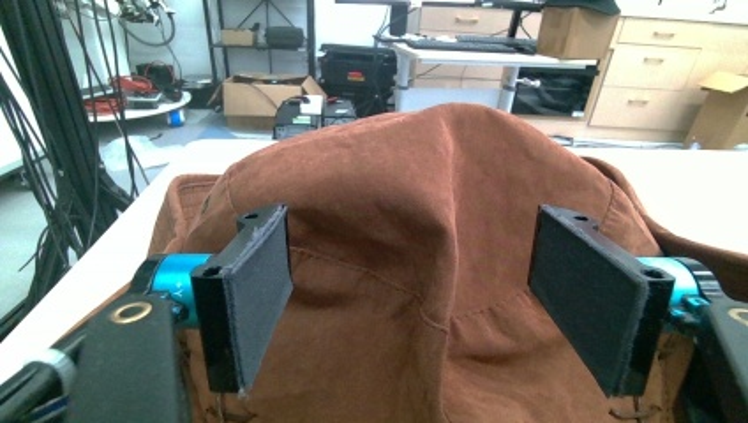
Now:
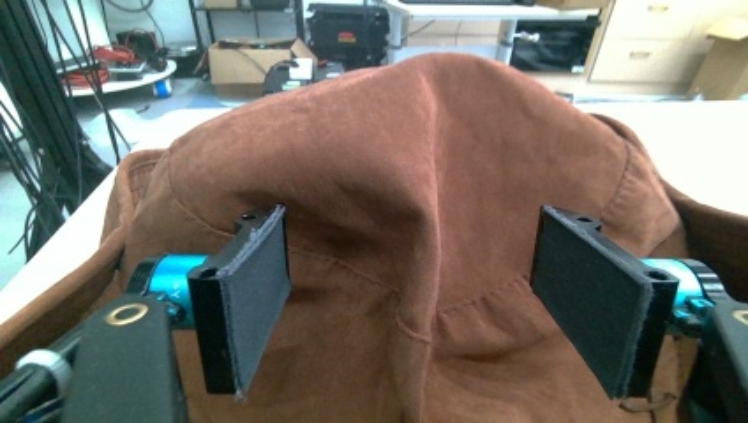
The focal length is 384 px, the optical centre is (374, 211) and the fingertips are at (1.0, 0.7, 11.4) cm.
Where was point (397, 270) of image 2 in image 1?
[420, 278]
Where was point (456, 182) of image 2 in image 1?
[468, 209]
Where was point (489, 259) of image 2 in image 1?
[495, 276]
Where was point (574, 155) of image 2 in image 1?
[567, 191]
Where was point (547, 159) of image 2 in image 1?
[545, 193]
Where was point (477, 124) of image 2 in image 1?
[486, 162]
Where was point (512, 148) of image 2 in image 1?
[515, 183]
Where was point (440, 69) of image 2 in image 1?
[457, 116]
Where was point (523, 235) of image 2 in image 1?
[523, 256]
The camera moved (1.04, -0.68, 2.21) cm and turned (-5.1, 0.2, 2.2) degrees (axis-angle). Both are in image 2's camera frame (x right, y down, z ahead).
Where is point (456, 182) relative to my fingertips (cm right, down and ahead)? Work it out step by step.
Match in image 1: (468, 209)
Lens distortion: small, but the point shifts too little to triangulate reliably
Depth by eye ≈ 15.9 cm
Right of the camera = (x - centre x) · depth / focal length = (456 - 374) · 15.9 / 384 = 3.4 cm
Down from the camera = (y - centre y) · depth / focal length = (182 - 211) · 15.9 / 384 = -1.2 cm
From the fingertips = (right, down, depth) - fingertips = (3.4, -1.2, 15.9) - (1.0, 0.7, 11.4) = (2.4, -1.9, 4.5) cm
Between the fingers? no
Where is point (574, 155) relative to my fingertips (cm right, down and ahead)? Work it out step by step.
Match in image 1: (567, 191)
Lens distortion: small
Corrected for the turn = (567, 191) rotated by (5.1, -0.2, -2.2) degrees = (566, 149)
Disparity in x = 566 - 574 = -8 px, too small to triangulate
Depth by eye ≈ 16.1 cm
Right of the camera = (x - centre x) · depth / focal length = (574 - 374) · 16.1 / 384 = 8.4 cm
Down from the camera = (y - centre y) · depth / focal length = (155 - 211) · 16.1 / 384 = -2.3 cm
From the fingertips = (right, down, depth) - fingertips = (8.4, -2.3, 16.1) - (1.0, 0.7, 11.4) = (7.4, -3.0, 4.7) cm
Between the fingers? no
